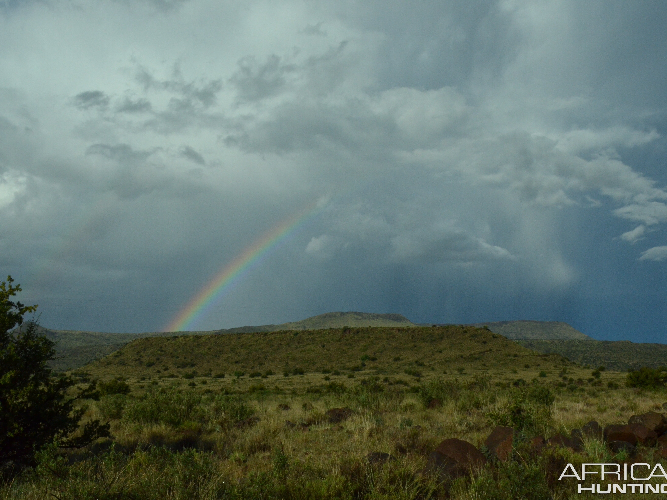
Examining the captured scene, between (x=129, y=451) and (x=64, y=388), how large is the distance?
2171 millimetres

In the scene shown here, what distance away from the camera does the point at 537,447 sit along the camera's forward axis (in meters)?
8.30

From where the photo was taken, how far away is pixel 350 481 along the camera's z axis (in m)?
6.89

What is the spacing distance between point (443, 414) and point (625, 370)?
71829 mm

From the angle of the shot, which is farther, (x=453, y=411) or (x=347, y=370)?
(x=347, y=370)

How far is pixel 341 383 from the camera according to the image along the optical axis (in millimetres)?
33706

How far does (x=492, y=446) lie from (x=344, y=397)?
38.7 ft

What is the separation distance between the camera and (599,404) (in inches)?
722

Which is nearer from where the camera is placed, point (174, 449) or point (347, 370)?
point (174, 449)

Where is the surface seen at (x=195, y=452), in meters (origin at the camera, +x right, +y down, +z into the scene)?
(-2.36, 3.48, 7.38)

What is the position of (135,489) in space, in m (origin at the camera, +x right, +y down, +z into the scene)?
(-2.79, 3.38, 6.07)

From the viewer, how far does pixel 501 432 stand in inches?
362

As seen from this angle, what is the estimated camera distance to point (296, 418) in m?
15.2

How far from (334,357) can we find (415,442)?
71.6m

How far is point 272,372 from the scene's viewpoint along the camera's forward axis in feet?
225

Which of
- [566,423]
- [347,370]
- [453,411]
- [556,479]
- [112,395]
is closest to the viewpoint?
[556,479]

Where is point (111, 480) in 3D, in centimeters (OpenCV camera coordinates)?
(-321, 333, 622)

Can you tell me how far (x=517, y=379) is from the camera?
4070 cm

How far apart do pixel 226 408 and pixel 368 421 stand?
5.23 metres

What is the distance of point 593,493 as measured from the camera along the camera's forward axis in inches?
269

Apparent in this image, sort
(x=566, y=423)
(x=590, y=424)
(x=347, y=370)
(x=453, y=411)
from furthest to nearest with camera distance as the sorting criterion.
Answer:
1. (x=347, y=370)
2. (x=453, y=411)
3. (x=566, y=423)
4. (x=590, y=424)

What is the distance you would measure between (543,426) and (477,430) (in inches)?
65.8

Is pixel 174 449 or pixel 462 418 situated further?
pixel 462 418
